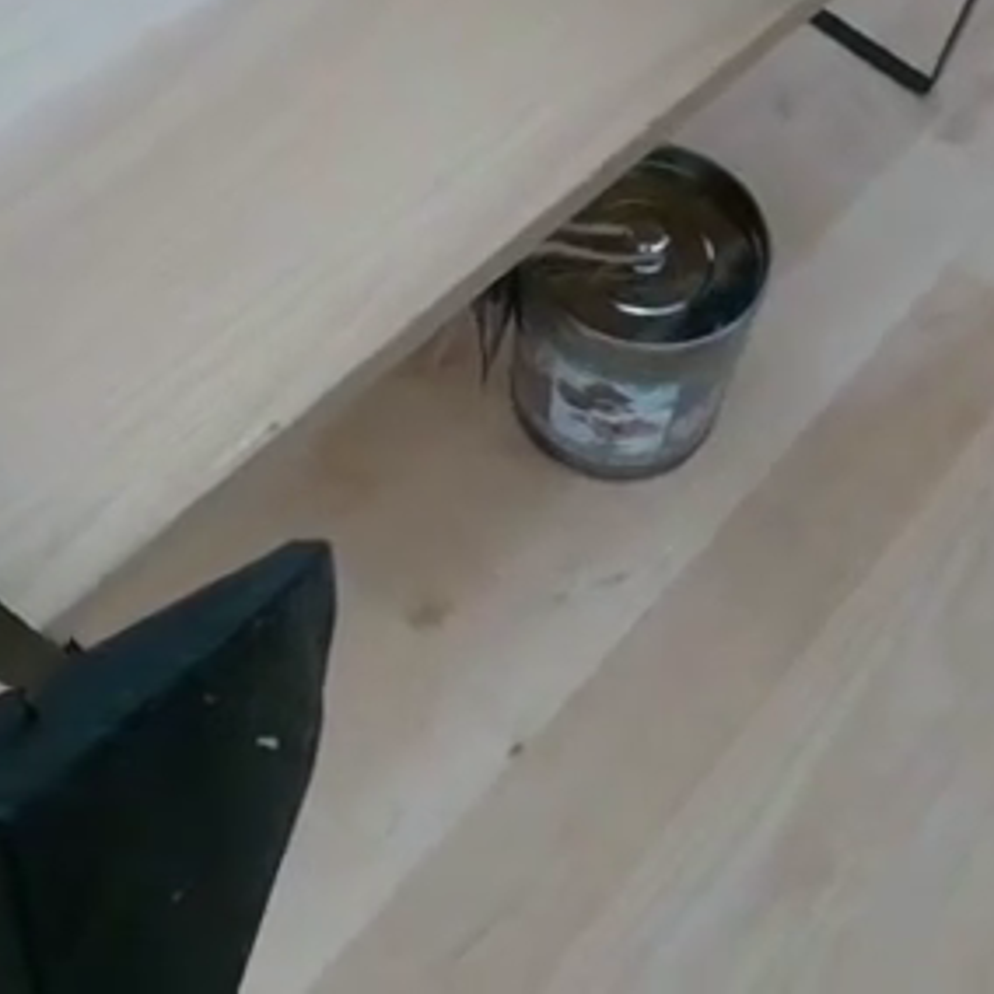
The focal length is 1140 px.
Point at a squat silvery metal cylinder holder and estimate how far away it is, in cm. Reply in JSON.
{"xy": [645, 281], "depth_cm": 33.1}
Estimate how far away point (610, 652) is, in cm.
36.6
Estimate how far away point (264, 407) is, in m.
0.23
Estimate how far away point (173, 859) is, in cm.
7.7
